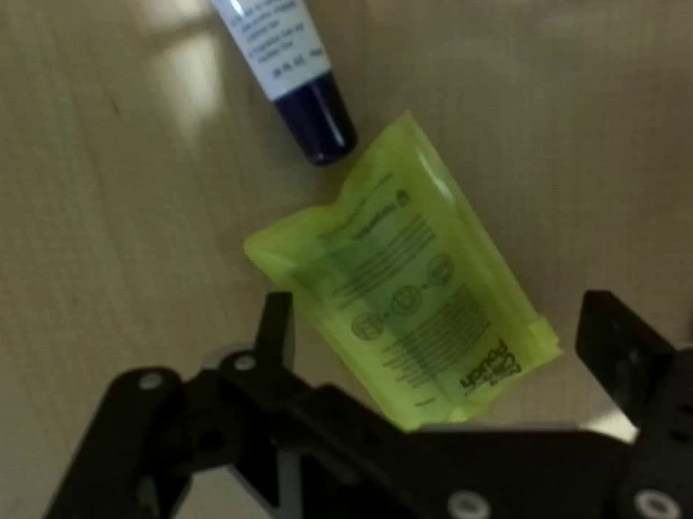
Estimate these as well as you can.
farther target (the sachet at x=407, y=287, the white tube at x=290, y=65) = The sachet.
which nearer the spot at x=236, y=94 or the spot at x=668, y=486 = The spot at x=668, y=486.
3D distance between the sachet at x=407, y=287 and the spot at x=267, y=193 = 5.1 cm.
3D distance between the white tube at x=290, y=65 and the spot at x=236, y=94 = 2.5 cm.
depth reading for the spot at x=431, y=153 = 15.5 cm.
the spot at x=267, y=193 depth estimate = 16.1 cm.
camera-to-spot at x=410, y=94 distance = 15.9 cm.
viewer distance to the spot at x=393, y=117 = 16.0 cm.
